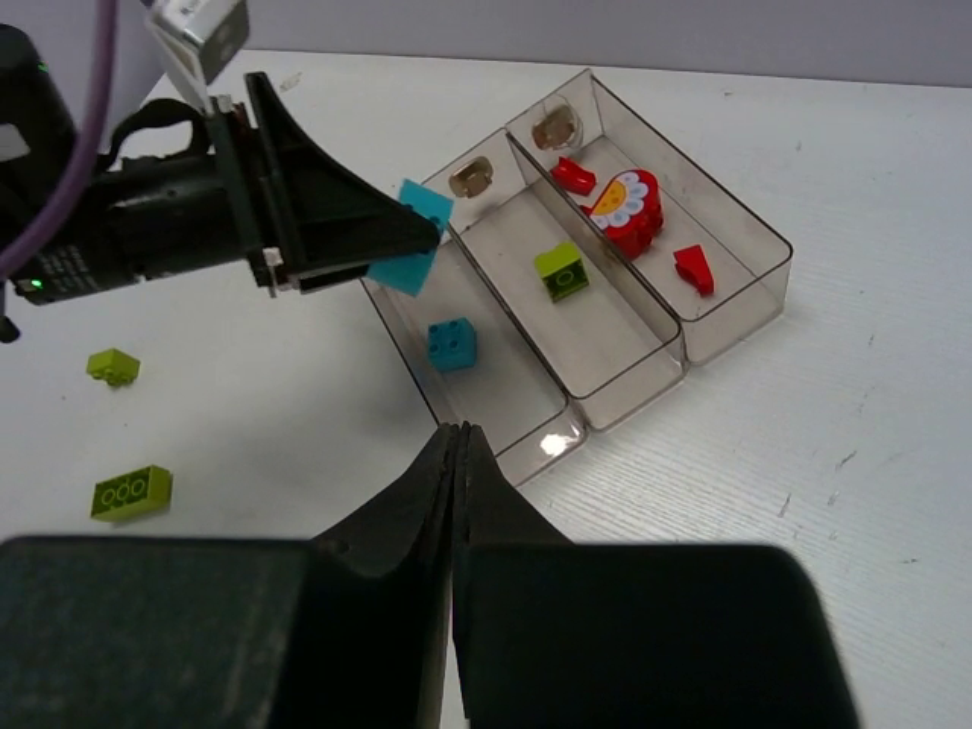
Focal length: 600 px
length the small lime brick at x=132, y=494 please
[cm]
About 7.2 centimetres
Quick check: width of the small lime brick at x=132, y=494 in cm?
About 3.7 centimetres
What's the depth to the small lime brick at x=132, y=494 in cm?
About 50.0 centimetres
